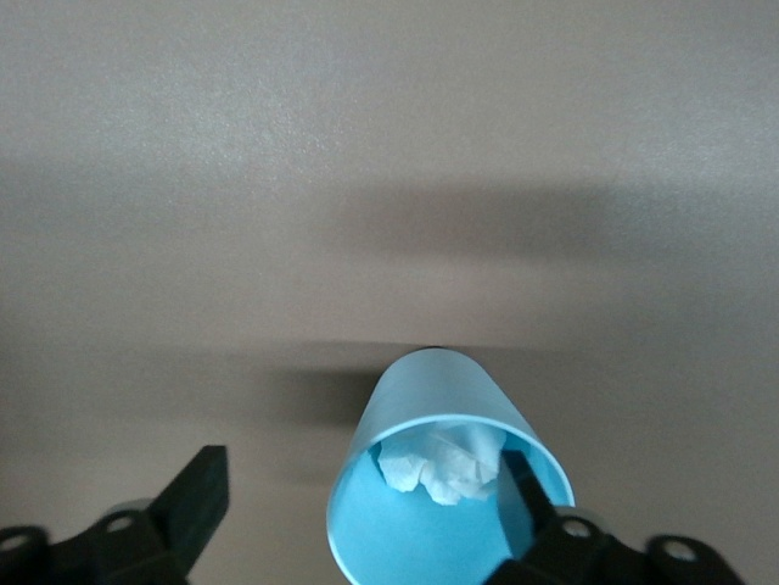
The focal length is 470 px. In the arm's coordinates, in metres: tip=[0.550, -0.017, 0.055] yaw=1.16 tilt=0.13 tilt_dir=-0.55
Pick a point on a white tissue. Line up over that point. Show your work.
White tissue: at (453, 457)
Where the gripper would land: (374, 398)
Offset right in the picture ≈ 0.034 m
Offset up in the picture ≈ -0.008 m
Picture right, in the arm's axes = (cos(yaw), sin(yaw)) = (cos(1.16), sin(1.16)) = (0.399, 0.917)
Picture up, in the arm's axes = (-sin(yaw), cos(yaw)) = (-0.917, 0.399)
Move = offset right × picture right + offset up × picture up = 0.034 × (0.399, 0.917) + (-0.008) × (-0.917, 0.399) = (0.021, 0.028) m
Target = tip + move = (0.550, -0.017) + (0.021, 0.028) = (0.571, 0.011) m
Length of the move = √(0.021² + 0.028²) = 0.035 m
Lined up before the move (within 0.02 m)? 0.035 ≥ 0.02, so no
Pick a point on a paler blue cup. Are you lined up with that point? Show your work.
Paler blue cup: at (391, 536)
Where the gripper would land: (374, 398)
Offset right in the picture ≈ 0.009 m
Offset up in the picture ≈ -0.029 m
Picture right, in the arm's axes = (cos(yaw), sin(yaw)) = (cos(1.16), sin(1.16)) = (0.399, 0.917)
Picture up, in the arm's axes = (-sin(yaw), cos(yaw)) = (-0.917, 0.399)
Move = offset right × picture right + offset up × picture up = 0.009 × (0.399, 0.917) + (-0.029) × (-0.917, 0.399) = (0.030, -0.003) m
Target = tip + move = (0.550, -0.017) + (0.030, -0.003) = (0.580, -0.020) m
Length of the move = √(0.030² + (-0.003)²) = 0.030 m
Lined up (within 0.02 m)? 0.030 ≥ 0.02, so no
